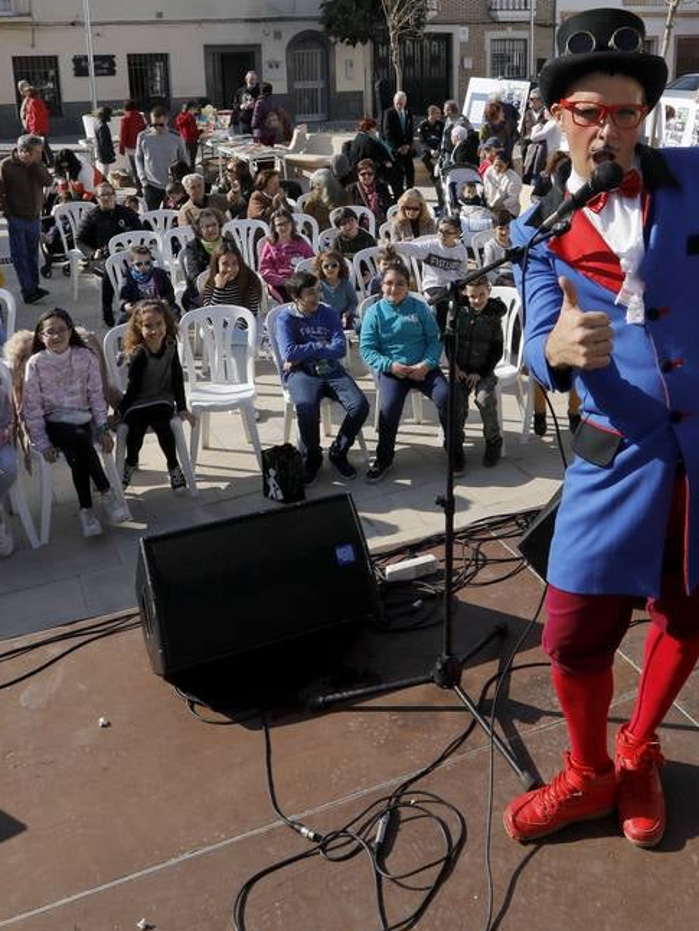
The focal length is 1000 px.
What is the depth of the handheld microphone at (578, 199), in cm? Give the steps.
Opposite edges: (538, 231), (619, 166)
Real size across the line of sight ≈ 19.9 cm
Size in pixels = √((619 − 538)² + (231 − 166)²) = 104 px
Distance from the camera = focal length × real size ÷ size in pixels = 1000 × 19.9 ÷ 104 = 191.3 cm
